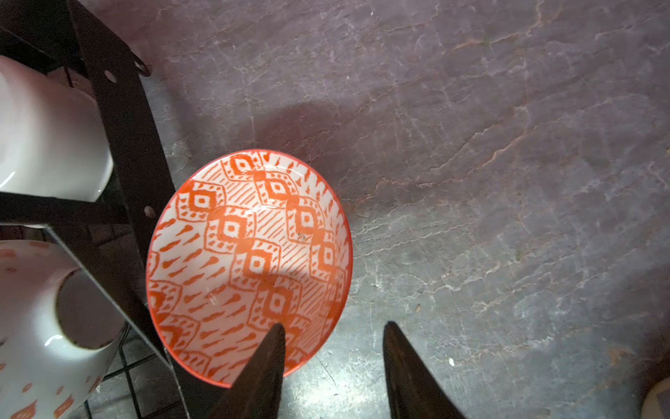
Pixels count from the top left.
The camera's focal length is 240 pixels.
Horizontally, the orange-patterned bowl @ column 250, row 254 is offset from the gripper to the left.
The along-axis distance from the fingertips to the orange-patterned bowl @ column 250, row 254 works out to 79 mm.
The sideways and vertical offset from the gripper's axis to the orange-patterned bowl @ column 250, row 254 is 58 mm to the left and 22 mm down.
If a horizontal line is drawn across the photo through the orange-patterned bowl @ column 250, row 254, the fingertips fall below it.
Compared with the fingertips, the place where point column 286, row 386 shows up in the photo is lower.
